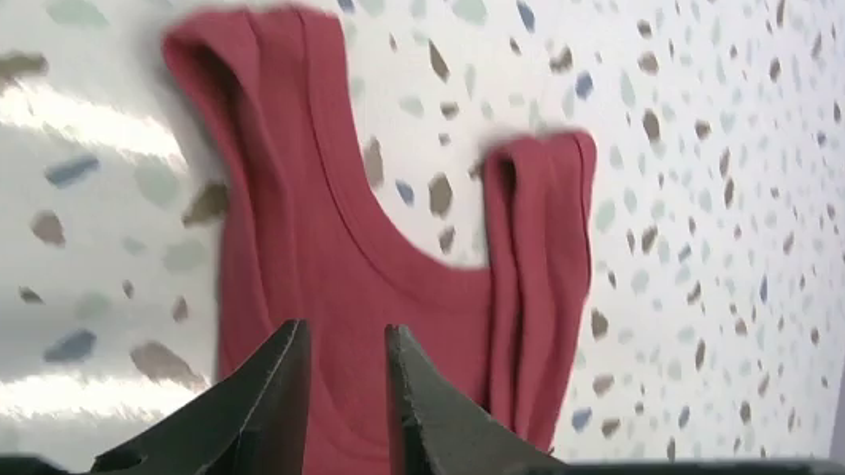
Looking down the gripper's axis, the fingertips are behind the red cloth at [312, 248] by 7.7 cm.
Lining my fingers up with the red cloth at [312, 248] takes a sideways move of 1.8 cm left.
